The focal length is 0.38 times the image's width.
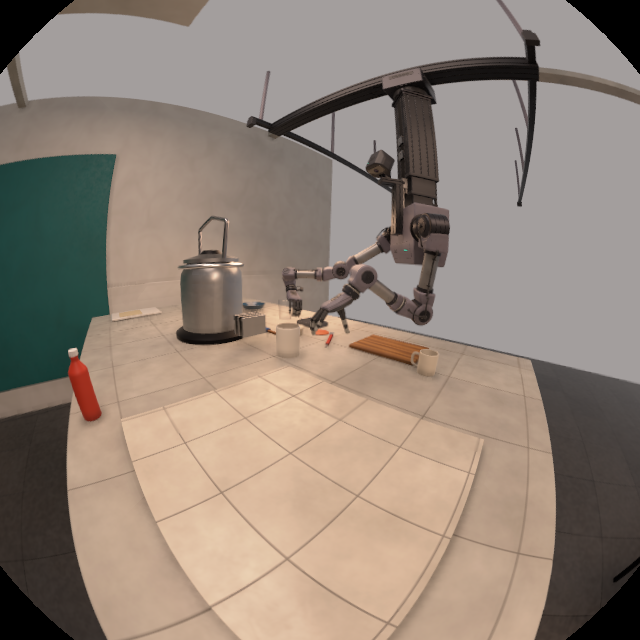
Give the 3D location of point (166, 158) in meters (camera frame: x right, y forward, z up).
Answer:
(-1.749, 1.947, 1.840)

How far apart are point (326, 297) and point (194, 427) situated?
4.078 metres

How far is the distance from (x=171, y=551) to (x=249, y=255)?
3271 mm

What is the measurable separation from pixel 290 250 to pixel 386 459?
3557mm

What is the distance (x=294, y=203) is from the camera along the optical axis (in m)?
3.534

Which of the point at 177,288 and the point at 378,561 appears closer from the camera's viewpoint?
the point at 378,561

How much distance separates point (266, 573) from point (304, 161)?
14.621ft

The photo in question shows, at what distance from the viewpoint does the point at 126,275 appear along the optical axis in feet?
6.476

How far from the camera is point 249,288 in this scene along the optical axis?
3.228 m

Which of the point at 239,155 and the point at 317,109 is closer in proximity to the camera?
the point at 317,109

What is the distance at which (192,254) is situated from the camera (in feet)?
8.301

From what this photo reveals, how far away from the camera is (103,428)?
0.444 meters

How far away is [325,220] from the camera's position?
414.1 cm

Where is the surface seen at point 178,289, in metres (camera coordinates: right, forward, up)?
(-1.633, 2.466, 0.352)

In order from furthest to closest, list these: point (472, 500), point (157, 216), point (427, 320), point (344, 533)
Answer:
point (157, 216), point (427, 320), point (472, 500), point (344, 533)

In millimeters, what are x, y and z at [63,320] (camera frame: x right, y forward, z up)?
(-2553, 1447, -5)

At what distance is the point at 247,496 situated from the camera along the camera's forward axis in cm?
35.1

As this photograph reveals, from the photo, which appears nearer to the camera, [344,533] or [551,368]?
[344,533]

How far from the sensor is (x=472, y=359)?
108.4 centimetres

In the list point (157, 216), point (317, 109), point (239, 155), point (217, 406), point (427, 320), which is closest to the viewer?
point (217, 406)

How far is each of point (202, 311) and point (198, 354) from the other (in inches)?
9.96

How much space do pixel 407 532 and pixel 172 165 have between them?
331.3 cm

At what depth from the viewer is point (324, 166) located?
3.839 m
